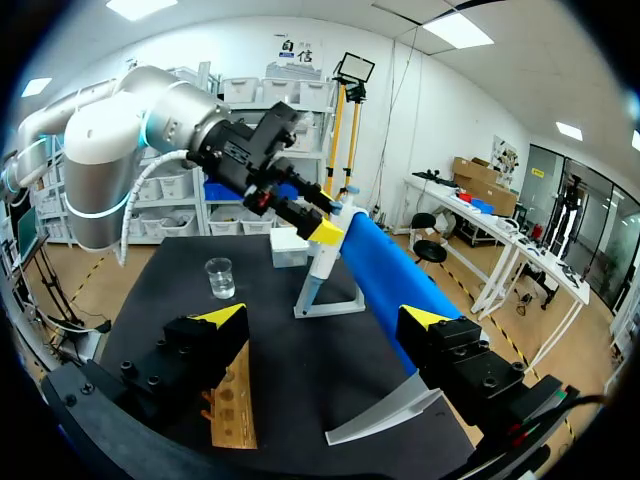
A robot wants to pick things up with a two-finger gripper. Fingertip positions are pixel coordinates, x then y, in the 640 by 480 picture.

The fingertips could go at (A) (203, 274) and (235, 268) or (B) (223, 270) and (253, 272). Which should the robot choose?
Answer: A

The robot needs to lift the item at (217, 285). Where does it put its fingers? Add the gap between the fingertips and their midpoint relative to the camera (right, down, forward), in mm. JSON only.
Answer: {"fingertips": [[203, 279], [237, 272]], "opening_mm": 85, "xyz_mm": [-247, 100, 453]}

